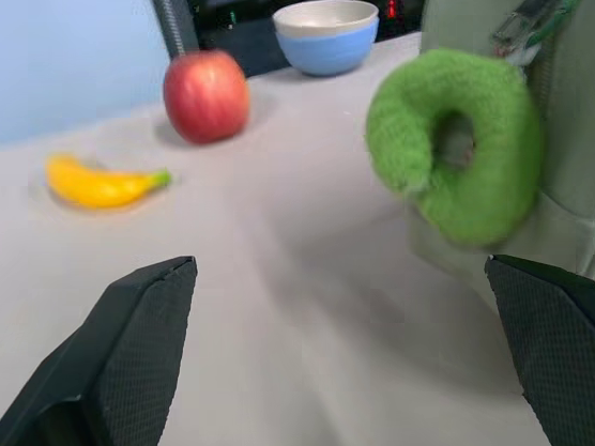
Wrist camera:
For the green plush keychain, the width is 6.0 cm.
